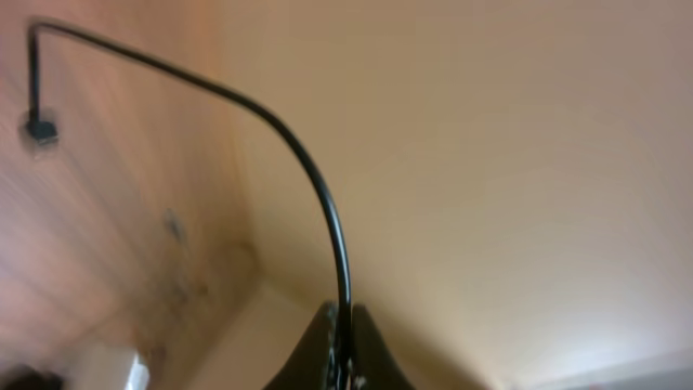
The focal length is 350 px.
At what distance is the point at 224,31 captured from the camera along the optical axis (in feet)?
1.459

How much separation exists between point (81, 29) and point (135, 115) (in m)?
0.106

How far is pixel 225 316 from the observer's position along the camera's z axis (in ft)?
2.978

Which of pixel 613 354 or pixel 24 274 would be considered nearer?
pixel 24 274

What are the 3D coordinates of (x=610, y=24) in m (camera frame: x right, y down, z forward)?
(0.202, -0.132, 0.268)

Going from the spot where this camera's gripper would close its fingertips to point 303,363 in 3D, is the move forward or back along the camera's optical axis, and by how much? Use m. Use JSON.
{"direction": "back", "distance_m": 0.033}

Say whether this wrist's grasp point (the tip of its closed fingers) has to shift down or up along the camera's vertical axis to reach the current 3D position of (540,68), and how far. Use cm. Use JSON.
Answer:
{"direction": "up", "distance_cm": 14.8}

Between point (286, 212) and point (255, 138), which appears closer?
point (255, 138)

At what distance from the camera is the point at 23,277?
36.0cm

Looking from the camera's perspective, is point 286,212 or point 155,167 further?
point 286,212

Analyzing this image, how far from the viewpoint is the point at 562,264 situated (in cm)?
46.9

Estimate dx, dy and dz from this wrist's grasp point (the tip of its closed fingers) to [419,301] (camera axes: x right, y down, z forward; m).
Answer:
(0.148, 0.181, 0.621)

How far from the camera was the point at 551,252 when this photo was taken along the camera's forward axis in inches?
18.13

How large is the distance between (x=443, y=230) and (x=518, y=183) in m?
0.145

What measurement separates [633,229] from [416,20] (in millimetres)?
327

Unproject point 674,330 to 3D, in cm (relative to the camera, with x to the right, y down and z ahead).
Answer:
(43.7, 18.0, 46.6)

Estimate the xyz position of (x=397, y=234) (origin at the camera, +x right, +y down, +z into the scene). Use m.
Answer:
(0.084, 0.063, 0.585)

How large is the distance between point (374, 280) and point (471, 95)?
474 mm

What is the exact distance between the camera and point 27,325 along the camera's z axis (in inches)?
15.28

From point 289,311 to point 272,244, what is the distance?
30.5 centimetres

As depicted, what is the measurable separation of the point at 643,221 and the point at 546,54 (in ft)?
0.720

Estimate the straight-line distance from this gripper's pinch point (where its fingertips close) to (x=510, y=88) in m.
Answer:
0.319

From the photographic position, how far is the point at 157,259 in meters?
0.551

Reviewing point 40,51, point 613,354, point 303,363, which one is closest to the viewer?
point 303,363

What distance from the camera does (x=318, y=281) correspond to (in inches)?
34.46

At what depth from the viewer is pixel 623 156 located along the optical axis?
33.3 centimetres

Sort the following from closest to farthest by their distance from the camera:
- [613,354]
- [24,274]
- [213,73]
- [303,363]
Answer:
[303,363], [24,274], [213,73], [613,354]
